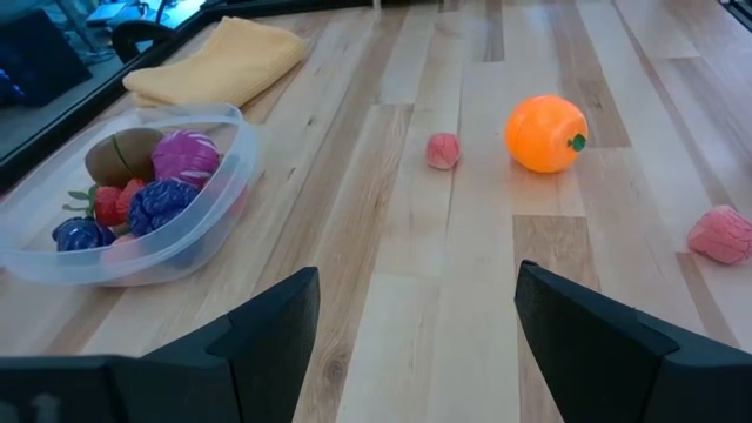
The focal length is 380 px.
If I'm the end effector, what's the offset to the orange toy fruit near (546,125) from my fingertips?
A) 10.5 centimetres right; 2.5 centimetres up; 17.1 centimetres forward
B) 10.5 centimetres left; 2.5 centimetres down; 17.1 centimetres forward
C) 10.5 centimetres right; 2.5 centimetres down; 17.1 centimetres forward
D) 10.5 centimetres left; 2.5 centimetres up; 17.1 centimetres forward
A

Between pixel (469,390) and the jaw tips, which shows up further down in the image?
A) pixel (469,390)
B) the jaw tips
A

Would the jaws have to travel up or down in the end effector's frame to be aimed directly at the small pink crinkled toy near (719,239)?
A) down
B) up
A

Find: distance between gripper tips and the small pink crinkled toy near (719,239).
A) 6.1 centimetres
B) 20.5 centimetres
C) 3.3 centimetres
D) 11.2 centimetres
B

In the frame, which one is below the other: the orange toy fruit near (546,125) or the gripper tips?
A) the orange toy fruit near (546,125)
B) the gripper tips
B

